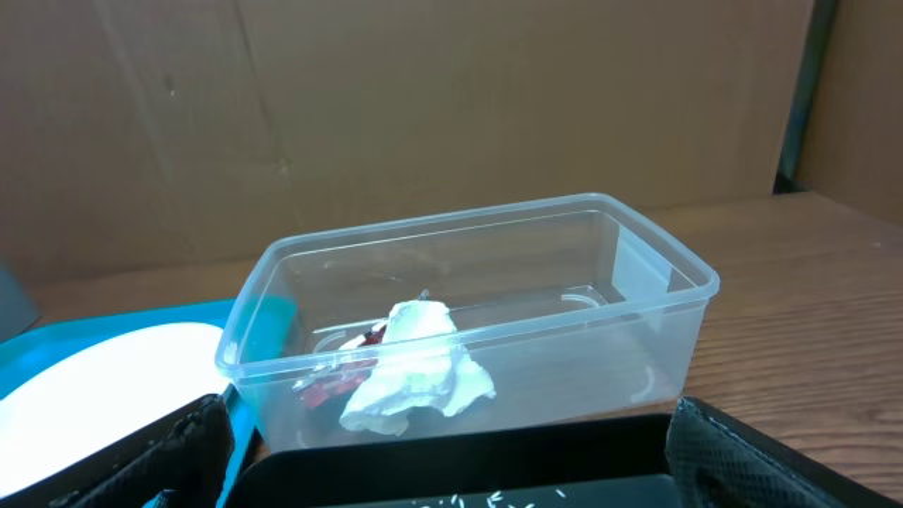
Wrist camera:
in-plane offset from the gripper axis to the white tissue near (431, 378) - 11 mm left and 120 mm down.
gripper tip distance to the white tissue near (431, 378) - 197 mm.
